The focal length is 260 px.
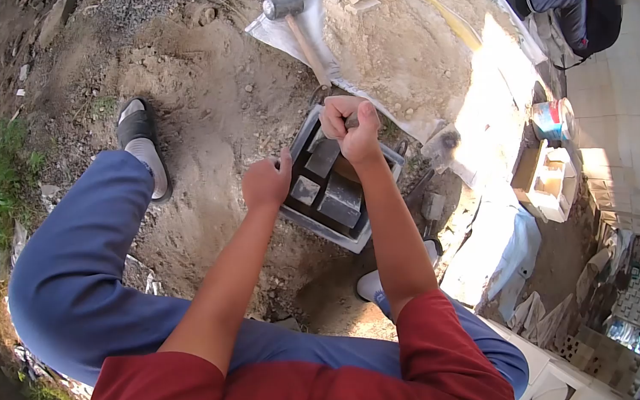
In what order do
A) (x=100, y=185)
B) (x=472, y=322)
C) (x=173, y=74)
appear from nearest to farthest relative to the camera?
1. (x=100, y=185)
2. (x=472, y=322)
3. (x=173, y=74)

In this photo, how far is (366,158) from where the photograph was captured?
0.37 metres

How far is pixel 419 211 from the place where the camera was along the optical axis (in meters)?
0.75

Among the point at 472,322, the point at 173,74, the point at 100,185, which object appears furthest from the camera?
the point at 173,74

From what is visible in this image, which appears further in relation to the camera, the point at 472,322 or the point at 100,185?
the point at 472,322

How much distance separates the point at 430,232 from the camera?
759mm

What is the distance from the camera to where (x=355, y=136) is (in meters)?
0.32

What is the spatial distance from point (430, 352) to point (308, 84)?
62.8 cm

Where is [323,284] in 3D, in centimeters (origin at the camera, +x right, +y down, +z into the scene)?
(1.1, 23.4, 69.9)

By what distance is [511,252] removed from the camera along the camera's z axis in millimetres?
879

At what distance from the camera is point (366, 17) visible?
23.63 inches

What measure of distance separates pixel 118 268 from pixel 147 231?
1.297 ft

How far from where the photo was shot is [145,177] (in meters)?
0.44

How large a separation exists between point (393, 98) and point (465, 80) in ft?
1.02

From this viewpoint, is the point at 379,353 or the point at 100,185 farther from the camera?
the point at 379,353

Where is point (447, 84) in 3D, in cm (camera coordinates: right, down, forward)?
(41.3, -36.0, 70.8)

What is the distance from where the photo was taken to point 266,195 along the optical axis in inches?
18.76

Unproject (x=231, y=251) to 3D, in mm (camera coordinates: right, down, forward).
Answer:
(-128, 77, 365)

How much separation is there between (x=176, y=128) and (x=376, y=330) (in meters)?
0.84

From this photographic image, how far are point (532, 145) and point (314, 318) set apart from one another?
3.745ft

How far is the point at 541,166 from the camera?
0.74m

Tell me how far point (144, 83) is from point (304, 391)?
2.454ft

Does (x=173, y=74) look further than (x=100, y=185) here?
Yes
